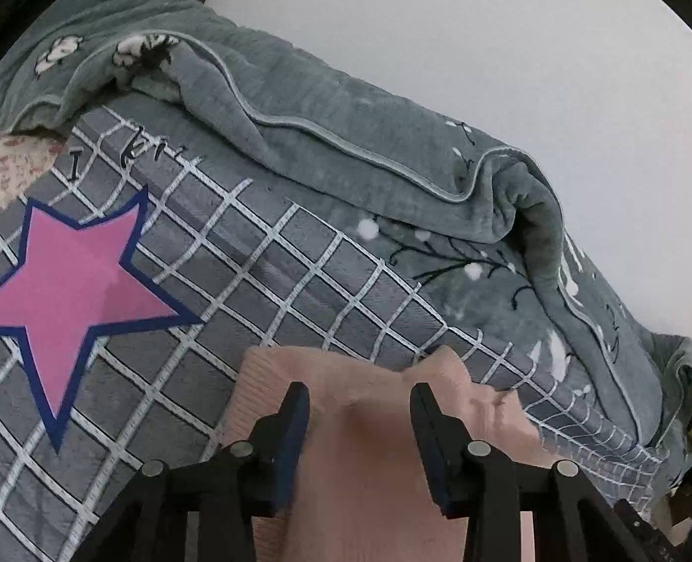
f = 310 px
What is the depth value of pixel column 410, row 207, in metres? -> 0.276
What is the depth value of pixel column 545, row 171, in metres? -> 0.534
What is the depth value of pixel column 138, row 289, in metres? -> 0.163
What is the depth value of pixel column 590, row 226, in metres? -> 0.540
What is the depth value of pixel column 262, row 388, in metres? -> 0.140
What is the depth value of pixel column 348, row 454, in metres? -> 0.134
